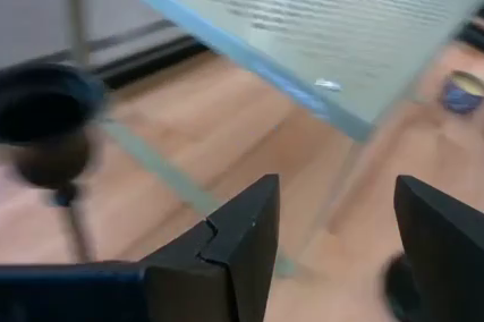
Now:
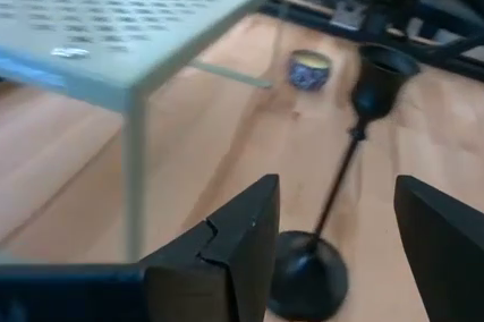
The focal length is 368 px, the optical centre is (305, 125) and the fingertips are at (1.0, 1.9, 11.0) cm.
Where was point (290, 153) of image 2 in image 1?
[432, 173]
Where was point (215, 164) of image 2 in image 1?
[363, 167]
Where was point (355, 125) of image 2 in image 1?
out of view
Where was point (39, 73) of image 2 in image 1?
[305, 96]
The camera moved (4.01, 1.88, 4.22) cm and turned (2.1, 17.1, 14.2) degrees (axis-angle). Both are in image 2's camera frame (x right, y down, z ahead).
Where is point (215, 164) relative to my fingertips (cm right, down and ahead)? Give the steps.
Same point in image 1: (363, 167)
Lens distortion: small
Corrected for the turn = (363, 167) rotated by (-2.1, -17.1, -14.2) degrees = (264, 178)
Shift in x = 264 - 215 = 49 px
Pixels from centre = 264 - 305 = -41 px
Depth = (focal length × move right - pixels from centre × move ahead) / shift = (368 × 4.01 - (-41) × 4.22) / 49 = (1475.68 - (-173.02)) / 49 = 1648.7 / 49 = 33.6 cm
Right of the camera = (x - centre x) × depth / focal length = (215 - 305) × 33.6 / 368 = -8.2 cm
Down from the camera = (y - centre y) × depth / focal length = (164 - 125) × 33.6 / 368 = 3.6 cm
Offset = (right, down, depth) - fingertips = (-8.2, 3.6, 33.6) - (1.0, 1.9, 11.0) = (-9.2, 1.7, 22.6) cm
Would closing now pinch that exact spot? no
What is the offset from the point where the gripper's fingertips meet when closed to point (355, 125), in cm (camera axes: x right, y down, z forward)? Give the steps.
Same point in image 1: out of view, so can't triangulate
Estimated depth ≈ 20.8 cm
Right of the camera = (x - centre x) × depth / focal length = (355 - 305) × 20.8 / 368 = 2.8 cm
Down from the camera = (y - centre y) × depth / focal length = (125 - 125) × 20.8 / 368 = 0.0 cm
Offset = (right, down, depth) - fingertips = (2.8, 0.0, 20.8) - (1.0, 1.9, 11.0) = (1.8, -1.9, 9.8) cm
Would closing now pinch that exact spot? no
